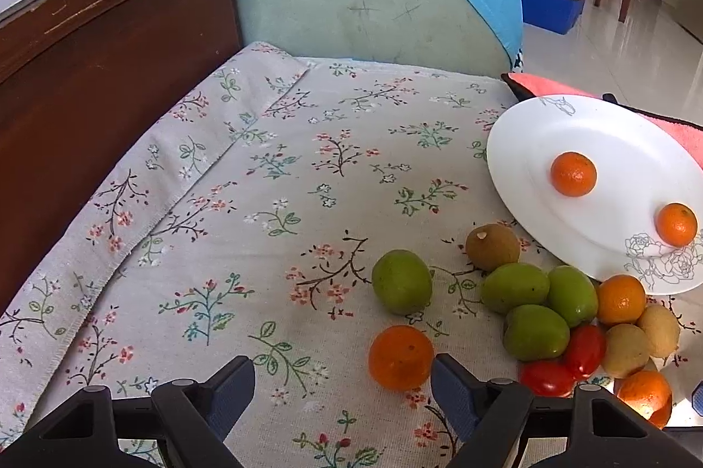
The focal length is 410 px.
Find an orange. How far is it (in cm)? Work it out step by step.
Location: (401, 351)
Opposite edges: (393, 389), (407, 325)
Size in pixels = sqrt((407 - 393)^2 + (389 - 325)^2) = 66 px
Physical size: about 3.0 cm
Distance = focal length * physical size / size in pixels = 410 * 3.0 / 66 = 18.6 cm
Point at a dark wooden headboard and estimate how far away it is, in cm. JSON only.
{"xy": [17, 131], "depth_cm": 17.5}
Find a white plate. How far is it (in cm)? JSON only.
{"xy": [604, 231], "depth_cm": 23.6}
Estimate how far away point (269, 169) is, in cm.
29.9
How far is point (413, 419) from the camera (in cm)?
17.7
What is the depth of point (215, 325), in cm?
21.3
